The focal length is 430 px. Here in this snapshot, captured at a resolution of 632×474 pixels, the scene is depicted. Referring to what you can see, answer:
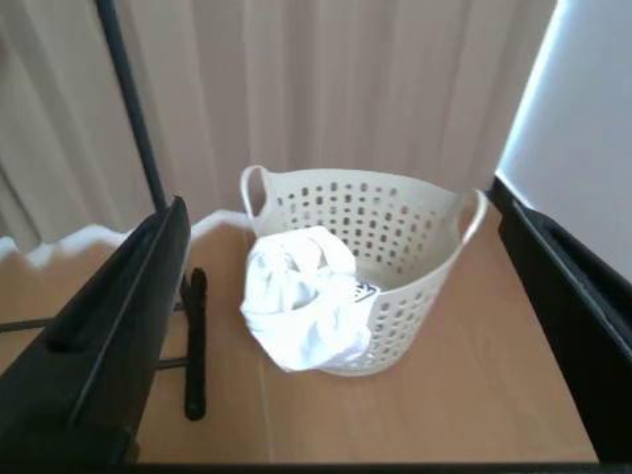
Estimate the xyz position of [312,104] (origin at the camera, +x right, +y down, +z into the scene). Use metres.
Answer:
(-0.009, -0.359, 1.149)

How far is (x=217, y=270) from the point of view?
3.936 ft

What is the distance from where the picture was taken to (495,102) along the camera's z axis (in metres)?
1.252

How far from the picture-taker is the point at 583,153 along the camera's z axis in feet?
3.513

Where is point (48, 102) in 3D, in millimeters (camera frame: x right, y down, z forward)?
(-644, -324, 1003)

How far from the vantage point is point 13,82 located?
37.69 inches

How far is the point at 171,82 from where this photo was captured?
1026 millimetres

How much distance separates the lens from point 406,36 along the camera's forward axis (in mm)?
1072

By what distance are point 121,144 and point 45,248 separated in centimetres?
40.3

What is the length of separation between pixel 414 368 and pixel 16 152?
1098mm

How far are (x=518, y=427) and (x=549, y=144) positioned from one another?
764 millimetres

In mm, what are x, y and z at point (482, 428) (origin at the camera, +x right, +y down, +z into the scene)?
(347, 400, 873)

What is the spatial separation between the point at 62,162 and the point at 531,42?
4.290 feet

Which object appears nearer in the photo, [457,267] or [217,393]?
[217,393]

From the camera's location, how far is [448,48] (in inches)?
43.87

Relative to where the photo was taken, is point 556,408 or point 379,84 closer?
point 556,408

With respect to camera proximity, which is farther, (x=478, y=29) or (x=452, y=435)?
(x=478, y=29)

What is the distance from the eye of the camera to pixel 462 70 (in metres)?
1.165

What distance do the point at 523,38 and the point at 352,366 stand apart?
974 millimetres

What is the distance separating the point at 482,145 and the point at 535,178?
7.63 inches

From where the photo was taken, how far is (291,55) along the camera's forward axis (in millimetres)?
1067
